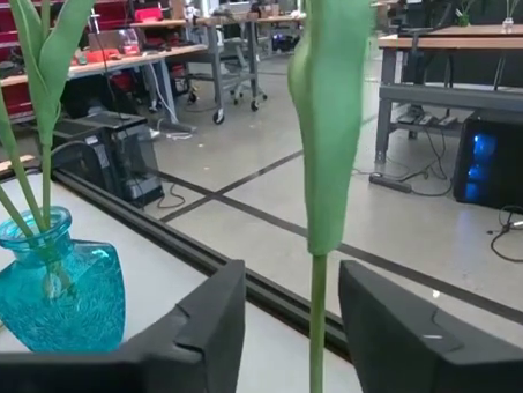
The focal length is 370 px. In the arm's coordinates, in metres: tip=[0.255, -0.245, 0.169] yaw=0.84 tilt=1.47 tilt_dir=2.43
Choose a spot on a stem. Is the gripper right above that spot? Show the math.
Stem: at (318, 259)
Spot straight below the gripper: below the image
Error right in the image ≈ 0.006 m
Error up in the image ≈ 0.000 m
Image right, in the arm's axes = (cos(yaw), sin(yaw)) = (cos(0.84), sin(0.84)) = (0.667, 0.745)
Image up, in the arm's axes = (-sin(yaw), cos(yaw)) = (-0.745, 0.667)
Move = error right × image right + error up × image up = 0.006 × (0.667, 0.745) + 0.000 × (-0.745, 0.667) = (0.004, 0.004) m
New position = tip + move = (0.255, -0.245) + (0.004, 0.004) = (0.259, -0.241) m
Length of the move = √(0.004² + 0.004²) = 0.006 m
Lined up (within 0.02 m)? 0.006 < 0.02, so yes
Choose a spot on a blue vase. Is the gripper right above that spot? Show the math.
Blue vase: at (55, 294)
Spot straight below the gripper: below the image
Error right in the image ≈ -0.152 m
Error up in the image ≈ 0.100 m
Image right, in the arm's axes = (cos(yaw), sin(yaw)) = (cos(0.84), sin(0.84)) = (0.667, 0.745)
Image up, in the arm's axes = (-sin(yaw), cos(yaw)) = (-0.745, 0.667)
Move = error right × image right + error up × image up = -0.152 × (0.667, 0.745) + 0.100 × (-0.745, 0.667) = (-0.176, -0.047) m
New position = tip + move = (0.255, -0.245) + (-0.176, -0.047) = (0.079, -0.292) m
Length of the move = √((-0.176)² + (-0.047)²) = 0.182 m
Lined up (within 0.02 m)? 0.182 ≥ 0.02, so no
